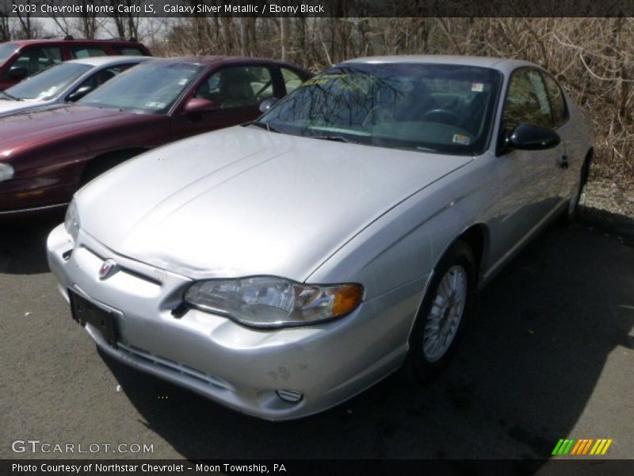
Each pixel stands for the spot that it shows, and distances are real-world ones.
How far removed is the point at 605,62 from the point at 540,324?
5077 mm

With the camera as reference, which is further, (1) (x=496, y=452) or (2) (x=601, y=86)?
(2) (x=601, y=86)

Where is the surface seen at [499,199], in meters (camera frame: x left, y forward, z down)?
(-0.99, 3.11, -0.21)

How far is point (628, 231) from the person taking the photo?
5.18m

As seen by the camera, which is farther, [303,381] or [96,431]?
[96,431]

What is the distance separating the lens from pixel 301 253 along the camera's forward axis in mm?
2170

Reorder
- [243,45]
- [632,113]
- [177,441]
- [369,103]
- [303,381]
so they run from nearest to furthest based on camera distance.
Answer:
[303,381], [177,441], [369,103], [632,113], [243,45]

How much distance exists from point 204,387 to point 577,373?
2013 millimetres

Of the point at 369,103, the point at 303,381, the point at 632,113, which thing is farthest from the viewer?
the point at 632,113

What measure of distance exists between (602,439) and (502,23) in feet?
23.1

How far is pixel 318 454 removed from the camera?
7.89 ft

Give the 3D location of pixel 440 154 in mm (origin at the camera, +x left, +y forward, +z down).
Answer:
(-658, 3055, -447)

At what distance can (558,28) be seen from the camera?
7.61 meters

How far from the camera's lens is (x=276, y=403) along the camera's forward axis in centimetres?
215

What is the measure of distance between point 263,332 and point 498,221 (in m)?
1.65

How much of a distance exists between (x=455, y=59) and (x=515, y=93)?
0.47 metres

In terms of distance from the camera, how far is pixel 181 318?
2.14 m

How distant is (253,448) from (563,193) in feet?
10.3

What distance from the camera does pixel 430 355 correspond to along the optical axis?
280 centimetres

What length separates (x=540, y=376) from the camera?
300 centimetres

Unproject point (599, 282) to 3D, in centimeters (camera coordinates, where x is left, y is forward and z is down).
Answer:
(-208, 421, 32)

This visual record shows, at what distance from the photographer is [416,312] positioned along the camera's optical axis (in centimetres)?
245

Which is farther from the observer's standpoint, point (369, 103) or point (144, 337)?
point (369, 103)
